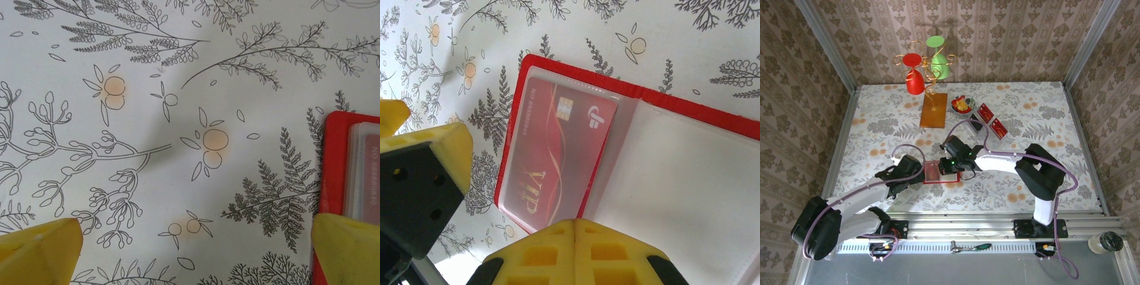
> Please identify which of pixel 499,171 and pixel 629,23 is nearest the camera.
pixel 629,23
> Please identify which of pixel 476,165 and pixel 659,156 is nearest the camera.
pixel 659,156
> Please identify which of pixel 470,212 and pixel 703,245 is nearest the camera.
pixel 703,245
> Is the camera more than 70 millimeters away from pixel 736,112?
yes
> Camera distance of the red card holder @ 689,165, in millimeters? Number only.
96
